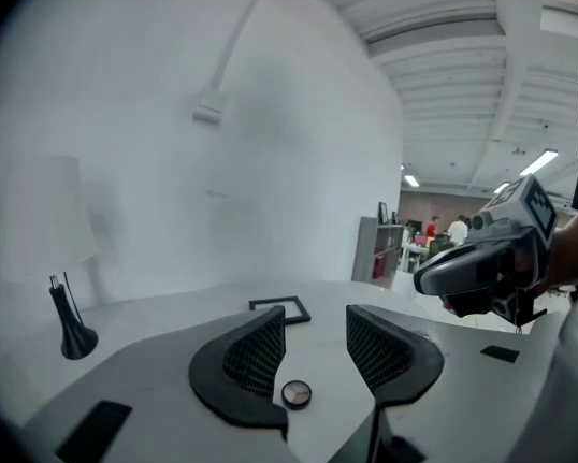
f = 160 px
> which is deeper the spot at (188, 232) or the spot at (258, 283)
the spot at (258, 283)
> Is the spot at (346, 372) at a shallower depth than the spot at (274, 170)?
yes
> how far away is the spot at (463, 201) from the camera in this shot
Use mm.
roughly 3134 mm
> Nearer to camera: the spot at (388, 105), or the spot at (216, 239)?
the spot at (216, 239)
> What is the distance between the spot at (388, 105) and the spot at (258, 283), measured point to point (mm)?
roughly 1856 mm
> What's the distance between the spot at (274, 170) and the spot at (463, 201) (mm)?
roughly 5756 mm
